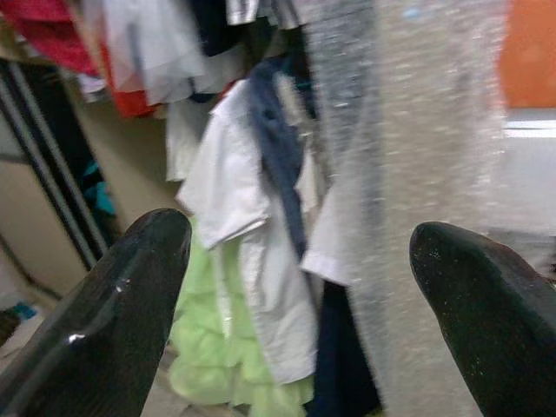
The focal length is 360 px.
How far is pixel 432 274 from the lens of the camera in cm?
9.1

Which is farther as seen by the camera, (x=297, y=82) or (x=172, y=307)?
(x=297, y=82)

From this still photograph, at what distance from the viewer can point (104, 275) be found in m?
0.065

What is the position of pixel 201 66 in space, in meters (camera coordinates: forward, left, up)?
(0.551, 0.127, 0.223)

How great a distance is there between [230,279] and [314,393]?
9.56 inches

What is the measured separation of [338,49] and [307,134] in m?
0.314

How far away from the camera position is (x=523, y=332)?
0.200 ft

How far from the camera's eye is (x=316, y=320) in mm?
599

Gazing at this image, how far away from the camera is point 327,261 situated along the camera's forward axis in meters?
0.436

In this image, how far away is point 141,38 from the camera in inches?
19.65

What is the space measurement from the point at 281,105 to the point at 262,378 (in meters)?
0.450

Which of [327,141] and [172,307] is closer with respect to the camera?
[172,307]

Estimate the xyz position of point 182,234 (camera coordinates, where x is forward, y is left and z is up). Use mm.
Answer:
(93, 26, -7)

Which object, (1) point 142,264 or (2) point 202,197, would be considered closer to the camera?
(1) point 142,264

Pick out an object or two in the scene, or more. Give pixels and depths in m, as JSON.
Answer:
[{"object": "white shirt", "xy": [252, 234], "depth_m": 0.540}, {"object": "green garment", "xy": [218, 357], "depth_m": 0.703}]

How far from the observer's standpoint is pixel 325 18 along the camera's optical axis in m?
0.221

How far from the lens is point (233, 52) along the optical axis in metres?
0.586

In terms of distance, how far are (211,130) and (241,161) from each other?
62mm
